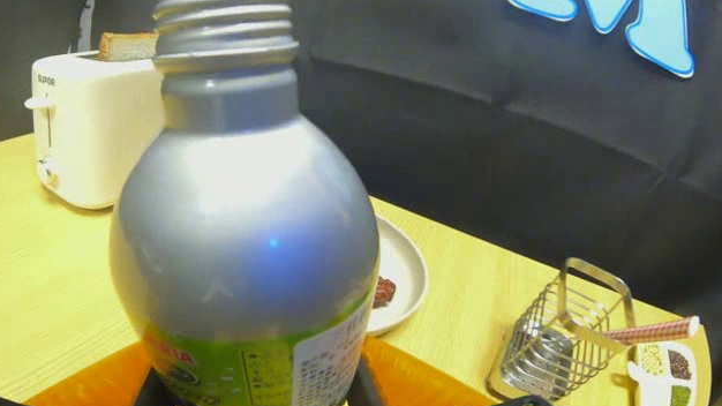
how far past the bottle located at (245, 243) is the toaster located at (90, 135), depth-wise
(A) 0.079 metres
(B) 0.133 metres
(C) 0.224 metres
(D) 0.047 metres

C

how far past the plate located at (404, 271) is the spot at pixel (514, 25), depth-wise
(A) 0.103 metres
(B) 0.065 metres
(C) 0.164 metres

A

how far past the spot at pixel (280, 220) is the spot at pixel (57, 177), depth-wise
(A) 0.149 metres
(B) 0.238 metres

B

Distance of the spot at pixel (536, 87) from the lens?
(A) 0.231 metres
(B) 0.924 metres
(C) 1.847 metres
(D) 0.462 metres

D

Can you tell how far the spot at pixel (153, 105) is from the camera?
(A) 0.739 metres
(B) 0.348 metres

B

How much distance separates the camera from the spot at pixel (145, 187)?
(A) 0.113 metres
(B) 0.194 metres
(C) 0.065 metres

C

